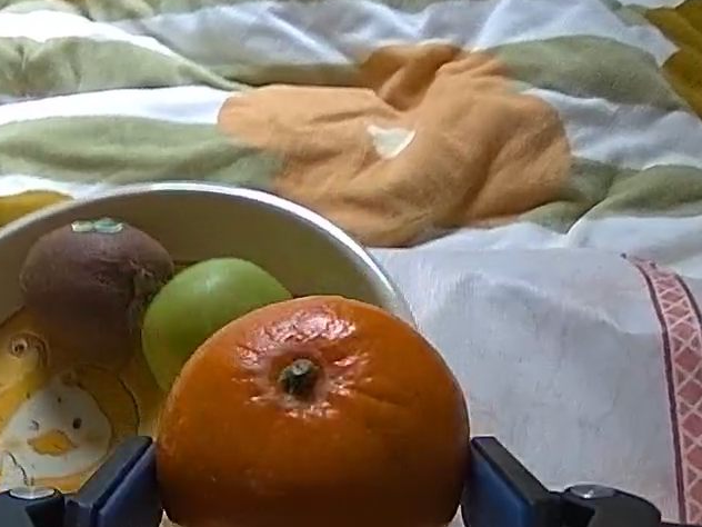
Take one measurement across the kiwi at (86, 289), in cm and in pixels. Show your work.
Physical span ≈ 5.3 cm
Edge pixels: (56, 351), (120, 222)
Apparent span = √((120 - 56)² + (351 - 222)²) = 144 px
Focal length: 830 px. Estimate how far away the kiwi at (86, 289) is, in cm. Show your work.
Distance from the camera = focal length · physical span / apparent span = 830 · 5.3 / 144 = 30.5 cm
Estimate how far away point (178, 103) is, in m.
0.704
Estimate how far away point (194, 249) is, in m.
0.320
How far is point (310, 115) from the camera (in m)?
0.672
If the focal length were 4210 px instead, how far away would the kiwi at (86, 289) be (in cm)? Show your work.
Distance from the camera = focal length · physical span / apparent span = 4210 · 5.3 / 144 = 155.0 cm
